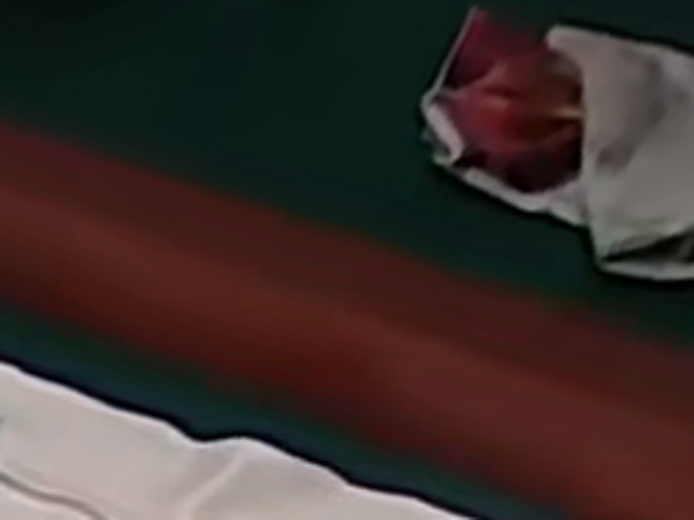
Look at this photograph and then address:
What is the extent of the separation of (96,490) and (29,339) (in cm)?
5.2

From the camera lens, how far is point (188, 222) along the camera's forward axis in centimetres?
46.0

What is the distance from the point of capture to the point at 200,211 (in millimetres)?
463

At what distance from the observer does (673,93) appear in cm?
55.3

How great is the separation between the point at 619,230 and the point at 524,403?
85mm

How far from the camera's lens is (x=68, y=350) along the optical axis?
0.48 metres

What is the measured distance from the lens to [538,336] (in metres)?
0.45

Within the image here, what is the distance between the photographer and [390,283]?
45.1cm

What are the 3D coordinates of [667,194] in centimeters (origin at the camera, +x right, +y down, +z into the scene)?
(8.1, -1.6, 51.6)

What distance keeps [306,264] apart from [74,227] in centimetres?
5.7

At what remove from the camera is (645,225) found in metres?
0.51

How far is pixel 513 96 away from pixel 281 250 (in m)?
0.11

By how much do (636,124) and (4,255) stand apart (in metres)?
0.17

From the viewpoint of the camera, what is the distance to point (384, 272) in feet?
1.49

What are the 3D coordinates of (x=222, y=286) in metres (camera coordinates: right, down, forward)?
(-0.029, 0.006, 0.459)

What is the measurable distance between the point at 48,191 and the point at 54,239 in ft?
0.04

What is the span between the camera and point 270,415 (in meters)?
0.46

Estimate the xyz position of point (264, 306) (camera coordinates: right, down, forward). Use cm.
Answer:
(-1.9, 1.1, 45.6)
